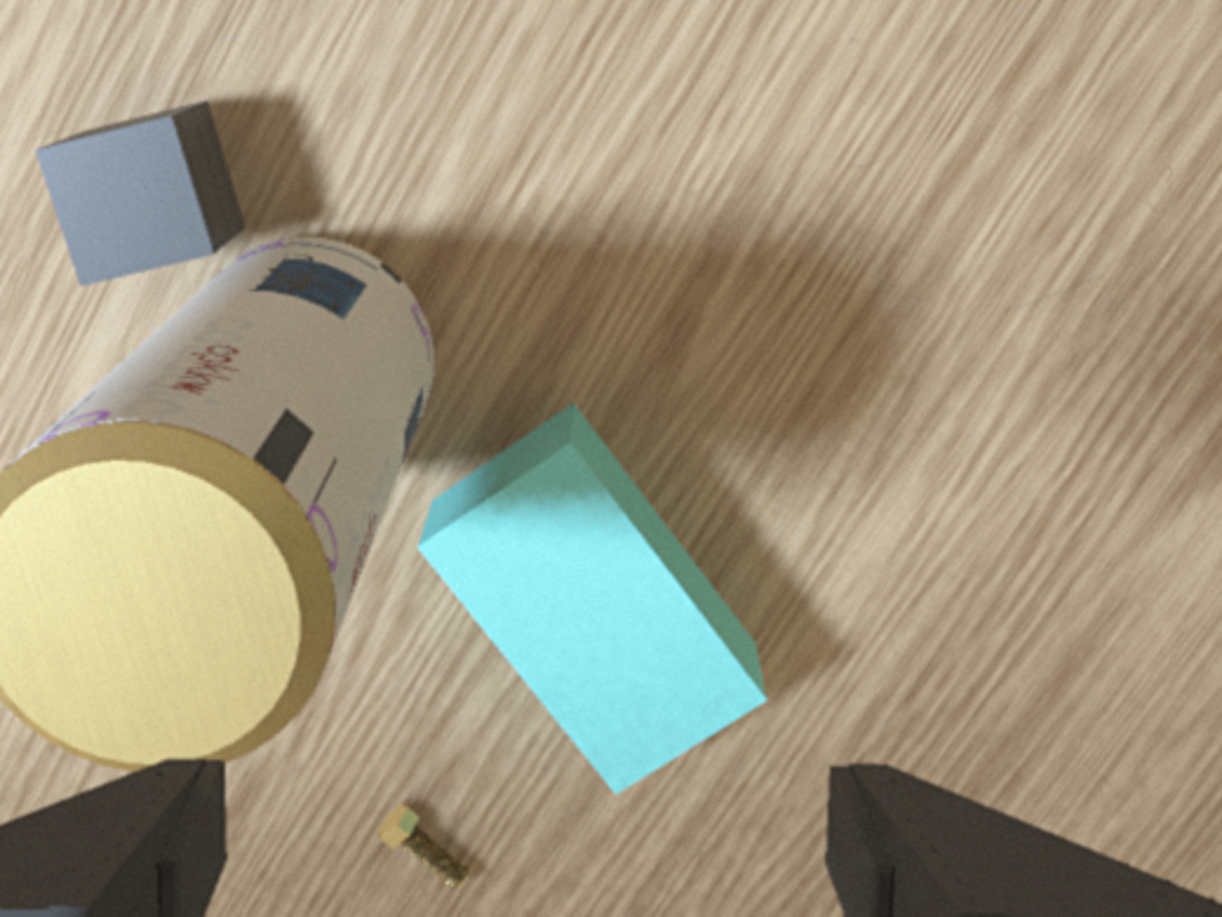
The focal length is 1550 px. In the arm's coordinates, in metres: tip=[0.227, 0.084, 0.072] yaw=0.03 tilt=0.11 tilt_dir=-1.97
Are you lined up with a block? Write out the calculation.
Block: at (593, 600)
Going straight down, the gripper lands at: (567, 376)
Offset right in the picture: about 0.007 m
Offset up in the picture: about -0.040 m
Picture right, in the arm's axes = (cos(yaw), sin(yaw)) = (cos(0.03), sin(0.03)) = (1.000, 0.030)
Picture up, in the arm's axes = (-sin(yaw), cos(yaw)) = (-0.030, 1.000)
Move = offset right * picture right + offset up * picture up = 0.007 * (1.000, 0.030) + (-0.040) * (-0.030, 1.000) = (0.008, -0.040) m
Goal = tip + move = (0.227, 0.084) + (0.008, -0.040) = (0.235, 0.044) m
Distance to move = sqrt(0.008^2 + (-0.040)^2) = 0.041 m
Lined up (within 0.02 m)? 0.041 >= 0.02, so no
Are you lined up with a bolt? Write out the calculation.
Bolt: at (421, 845)
Going straight down, the gripper lands at: (567, 376)
Offset right in the picture: about -0.032 m
Offset up in the picture: about -0.114 m
Picture right, in the arm's axes = (cos(yaw), sin(yaw)) = (cos(0.03), sin(0.03)) = (1.000, 0.030)
Picture up, in the arm's axes = (-sin(yaw), cos(yaw)) = (-0.030, 1.000)
Move = offset right * picture right + offset up * picture up = -0.032 * (1.000, 0.030) + (-0.114) * (-0.030, 1.000) = (-0.029, -0.115) m
Goal = tip + move = (0.227, 0.084) + (-0.029, -0.115) = (0.198, -0.031) m
Distance to move = sqrt((-0.029)^2 + (-0.115)^2) = 0.119 m
Lined up (within 0.02 m)? 0.119 >= 0.02, so no
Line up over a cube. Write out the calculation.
Cube: at (142, 193)
Going straight down, the gripper lands at: (567, 376)
Offset right in the picture: about -0.083 m
Offset up in the picture: about 0.044 m
Picture right, in the arm's axes = (cos(yaw), sin(yaw)) = (cos(0.03), sin(0.03)) = (1.000, 0.030)
Picture up, in the arm's axes = (-sin(yaw), cos(yaw)) = (-0.030, 1.000)
Move = offset right * picture right + offset up * picture up = -0.083 * (1.000, 0.030) + 0.044 * (-0.030, 1.000) = (-0.084, 0.042) m
Goal = tip + move = (0.227, 0.084) + (-0.084, 0.042) = (0.143, 0.126) m
Distance to move = sqrt((-0.084)^2 + 0.042^2) = 0.094 m
Lined up to begin with (within 0.02 m)? 0.094 >= 0.02, so no
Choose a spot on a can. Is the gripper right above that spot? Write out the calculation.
Can: at (200, 513)
Going straight down, the gripper lands at: (567, 376)
Offset right in the picture: about -0.045 m
Offset up in the picture: about 0.019 m, after correcting for the viewing angle (in raw pixels, the point is below the landing spot)
Picture right, in the arm's axes = (cos(yaw), sin(yaw)) = (cos(0.03), sin(0.03)) = (1.000, 0.030)
Picture up, in the arm's axes = (-sin(yaw), cos(yaw)) = (-0.030, 1.000)
Move = offset right * picture right + offset up * picture up = -0.045 * (1.000, 0.030) + 0.019 * (-0.030, 1.000) = (-0.046, 0.018) m
Goal = tip + move = (0.227, 0.084) + (-0.046, 0.018) = (0.181, 0.102) m
Distance to move = sqrt((-0.046)^2 + 0.018^2) = 0.049 m
Lined up (within 0.02 m)? 0.049 >= 0.02, so no
